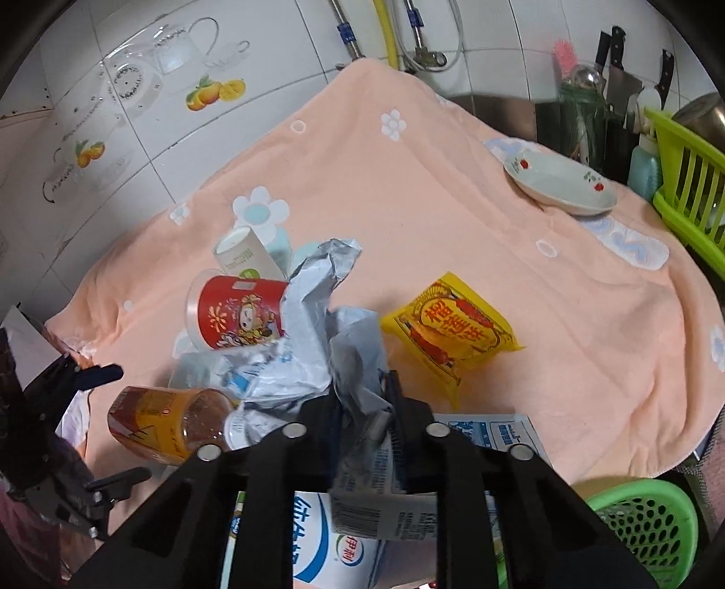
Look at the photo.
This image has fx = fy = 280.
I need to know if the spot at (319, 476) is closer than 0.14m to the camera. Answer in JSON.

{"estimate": true}

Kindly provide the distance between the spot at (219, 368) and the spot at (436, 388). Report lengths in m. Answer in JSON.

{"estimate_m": 0.183}

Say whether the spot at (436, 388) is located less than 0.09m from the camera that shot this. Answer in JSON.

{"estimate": false}

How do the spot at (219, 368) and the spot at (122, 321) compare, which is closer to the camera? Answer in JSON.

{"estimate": "spot at (219, 368)"}

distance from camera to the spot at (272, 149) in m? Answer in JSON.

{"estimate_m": 0.384}

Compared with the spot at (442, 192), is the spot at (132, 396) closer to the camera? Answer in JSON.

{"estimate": true}

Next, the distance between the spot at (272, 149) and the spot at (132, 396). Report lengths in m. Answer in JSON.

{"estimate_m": 0.399}

